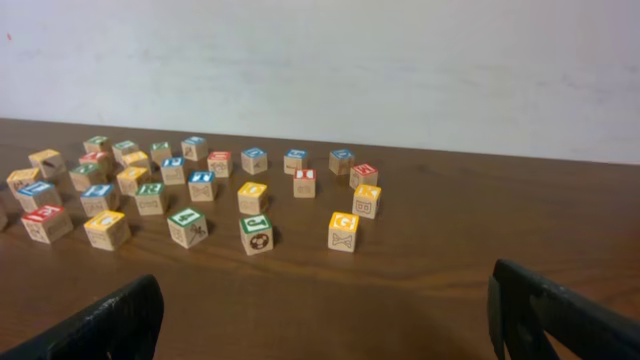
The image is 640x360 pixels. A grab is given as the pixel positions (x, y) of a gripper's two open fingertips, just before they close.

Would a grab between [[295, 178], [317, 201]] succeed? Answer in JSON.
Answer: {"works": true}

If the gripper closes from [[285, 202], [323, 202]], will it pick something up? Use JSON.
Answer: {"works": false, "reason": "misses"}

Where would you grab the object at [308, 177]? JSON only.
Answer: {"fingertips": [[286, 189], [322, 189]]}

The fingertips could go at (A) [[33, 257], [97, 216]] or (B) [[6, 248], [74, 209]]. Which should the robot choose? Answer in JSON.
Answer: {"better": "B", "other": "slips"}

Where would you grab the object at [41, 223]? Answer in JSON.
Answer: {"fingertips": [[18, 243], [78, 215]]}

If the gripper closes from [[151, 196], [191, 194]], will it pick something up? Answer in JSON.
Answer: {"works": false, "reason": "blocked"}

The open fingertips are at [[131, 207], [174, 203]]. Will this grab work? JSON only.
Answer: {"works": true}

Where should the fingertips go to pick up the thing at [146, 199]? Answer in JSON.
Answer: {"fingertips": [[132, 205], [174, 203]]}

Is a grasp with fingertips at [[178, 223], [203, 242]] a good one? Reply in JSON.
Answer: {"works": true}

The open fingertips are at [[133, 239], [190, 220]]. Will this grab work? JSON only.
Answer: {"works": false, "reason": "slips"}

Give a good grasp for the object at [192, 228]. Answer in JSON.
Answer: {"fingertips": [[160, 243], [216, 224]]}

